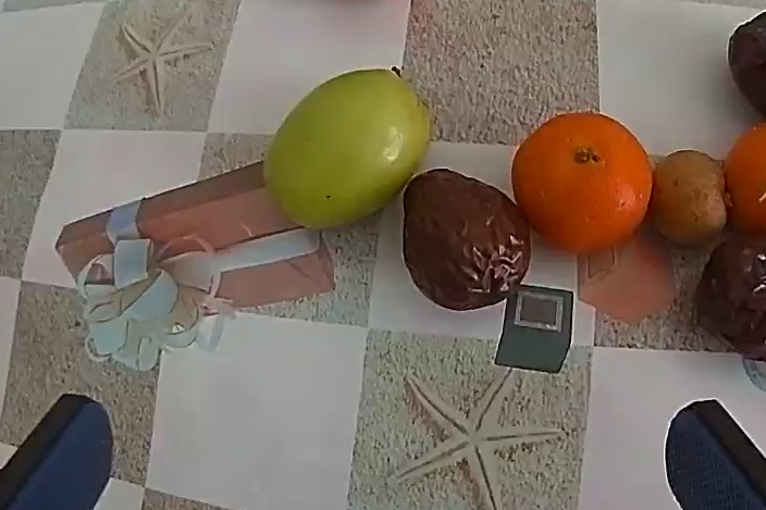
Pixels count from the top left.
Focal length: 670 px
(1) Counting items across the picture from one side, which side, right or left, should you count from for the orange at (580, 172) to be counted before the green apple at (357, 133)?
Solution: Right
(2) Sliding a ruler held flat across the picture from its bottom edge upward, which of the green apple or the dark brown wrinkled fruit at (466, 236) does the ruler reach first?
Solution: The dark brown wrinkled fruit
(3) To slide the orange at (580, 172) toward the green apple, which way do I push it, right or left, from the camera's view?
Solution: Left
